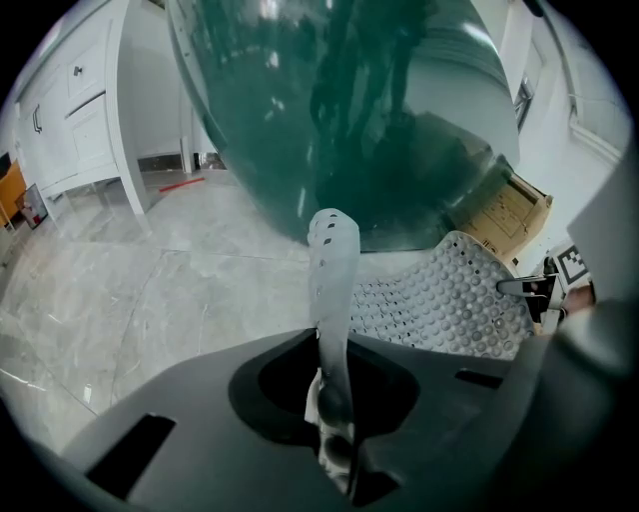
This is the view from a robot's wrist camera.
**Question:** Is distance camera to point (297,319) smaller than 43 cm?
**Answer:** Yep

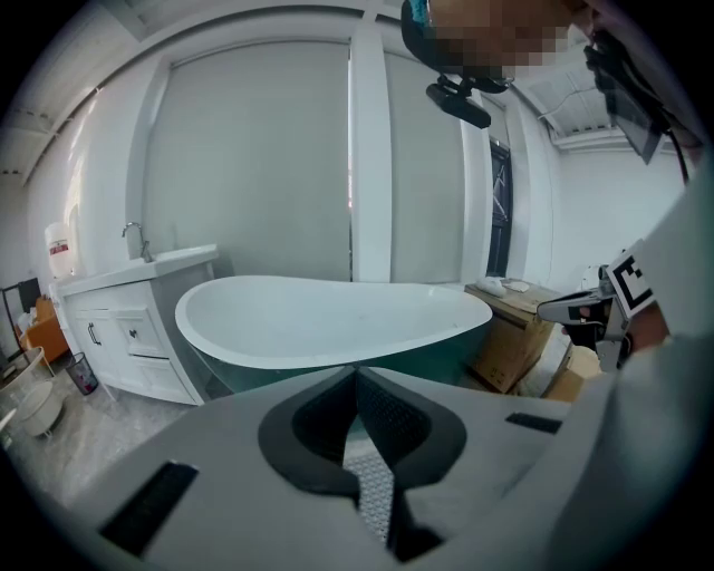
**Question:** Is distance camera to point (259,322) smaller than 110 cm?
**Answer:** Yep

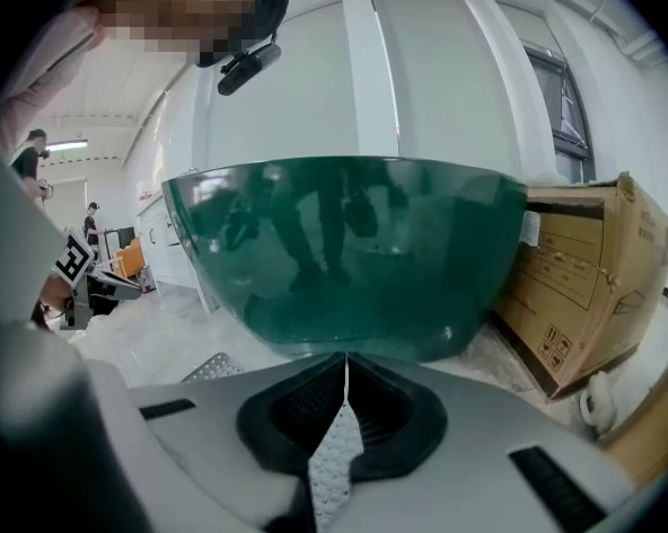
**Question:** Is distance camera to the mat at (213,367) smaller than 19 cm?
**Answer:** Nope

